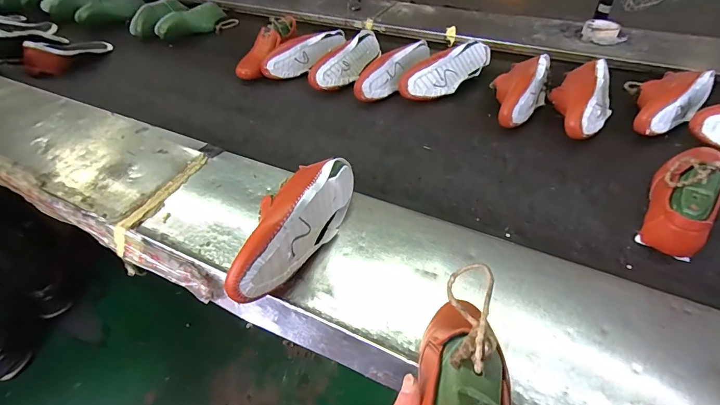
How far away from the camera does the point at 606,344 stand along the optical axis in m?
0.438

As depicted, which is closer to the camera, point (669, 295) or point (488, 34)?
point (669, 295)

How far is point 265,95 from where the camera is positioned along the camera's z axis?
39.15 inches

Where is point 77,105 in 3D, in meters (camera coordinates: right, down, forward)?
(-0.680, -0.233, 0.921)

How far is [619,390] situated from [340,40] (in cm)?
98.8

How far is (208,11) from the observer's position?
1.344 m

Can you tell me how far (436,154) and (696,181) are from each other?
401 mm

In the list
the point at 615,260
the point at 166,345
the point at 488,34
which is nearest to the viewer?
the point at 615,260

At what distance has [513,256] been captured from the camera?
0.525 m

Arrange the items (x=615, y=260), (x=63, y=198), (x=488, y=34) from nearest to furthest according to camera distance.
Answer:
(x=615, y=260) < (x=63, y=198) < (x=488, y=34)

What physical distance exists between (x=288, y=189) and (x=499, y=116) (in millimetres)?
474

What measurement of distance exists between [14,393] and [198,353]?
512 millimetres

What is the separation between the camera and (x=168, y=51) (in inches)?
48.31

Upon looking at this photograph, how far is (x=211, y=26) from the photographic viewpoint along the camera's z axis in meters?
1.315

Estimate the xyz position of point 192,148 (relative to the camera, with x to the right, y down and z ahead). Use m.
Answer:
(-0.325, -0.106, 0.744)

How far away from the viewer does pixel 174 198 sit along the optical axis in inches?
25.80

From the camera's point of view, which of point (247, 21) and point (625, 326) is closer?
point (625, 326)

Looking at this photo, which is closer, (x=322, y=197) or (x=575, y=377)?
(x=575, y=377)

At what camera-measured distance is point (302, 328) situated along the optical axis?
0.488 meters

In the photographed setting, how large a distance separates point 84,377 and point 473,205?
121.8 cm

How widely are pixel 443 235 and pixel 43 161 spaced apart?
0.792 metres

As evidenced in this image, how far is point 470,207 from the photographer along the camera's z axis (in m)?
0.654

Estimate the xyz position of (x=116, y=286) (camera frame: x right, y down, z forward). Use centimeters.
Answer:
(-86.7, 29.8, 136.5)
